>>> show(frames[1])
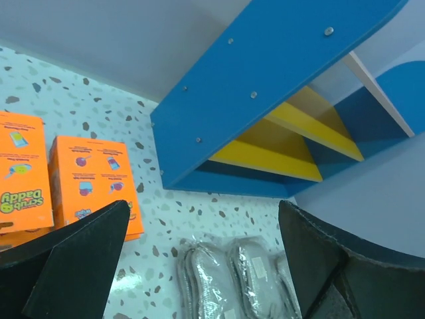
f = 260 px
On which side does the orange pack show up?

left

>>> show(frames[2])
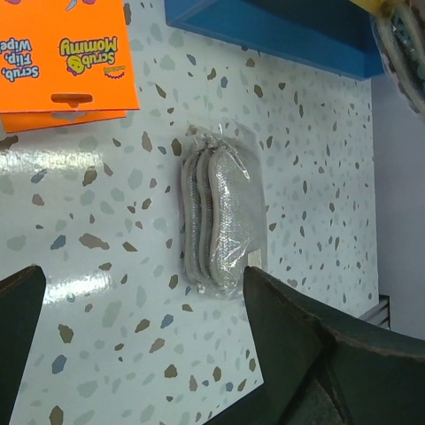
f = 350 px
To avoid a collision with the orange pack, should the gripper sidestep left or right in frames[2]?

right

